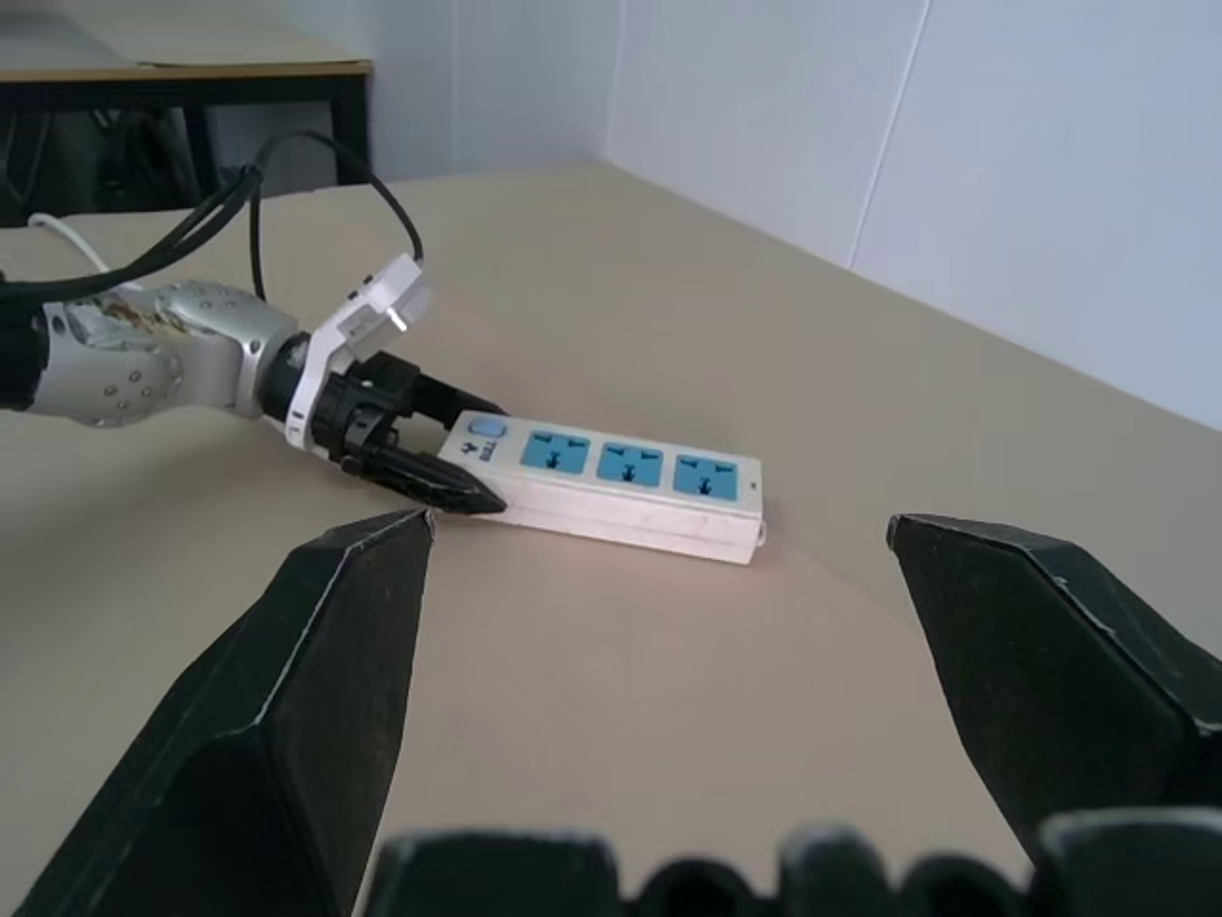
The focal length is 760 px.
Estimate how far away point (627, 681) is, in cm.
34.0
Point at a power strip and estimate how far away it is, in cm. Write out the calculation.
Pixel: (575, 482)
Edges: (443, 458), (761, 513)
Apparent span = sqrt((761 - 443)^2 + (513 - 458)^2) = 323 px
Physical span ≈ 17.0 cm
Depth = focal length * physical span / apparent span = 760 * 17.0 / 323 = 40.0 cm
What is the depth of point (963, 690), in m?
0.086
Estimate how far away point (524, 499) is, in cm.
40.3
